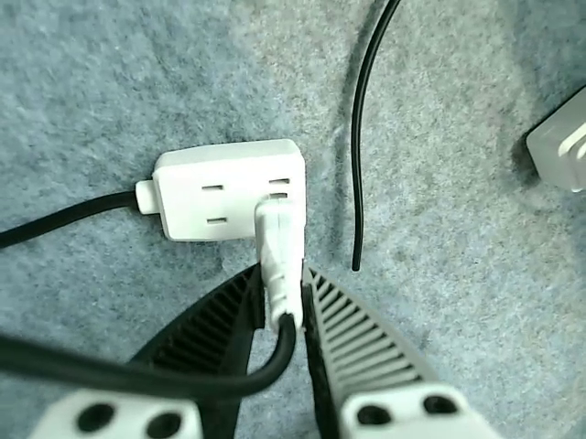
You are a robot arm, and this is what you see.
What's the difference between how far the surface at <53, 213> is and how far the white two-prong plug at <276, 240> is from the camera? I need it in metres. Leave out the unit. 0.025
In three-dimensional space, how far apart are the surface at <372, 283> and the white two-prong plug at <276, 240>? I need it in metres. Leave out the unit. 0.093
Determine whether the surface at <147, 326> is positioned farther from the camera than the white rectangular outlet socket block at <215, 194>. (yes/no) Yes
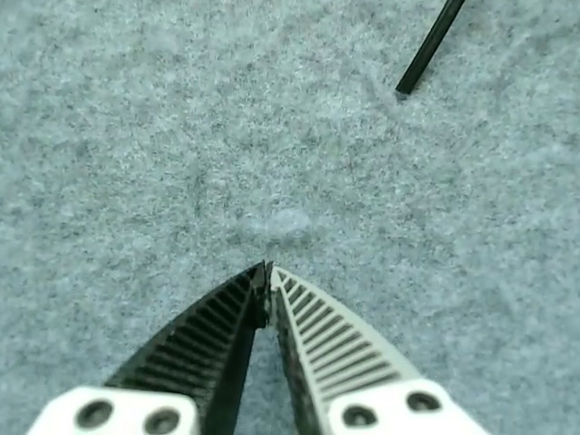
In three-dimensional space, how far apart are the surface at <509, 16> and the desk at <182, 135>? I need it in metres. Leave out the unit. 0.120
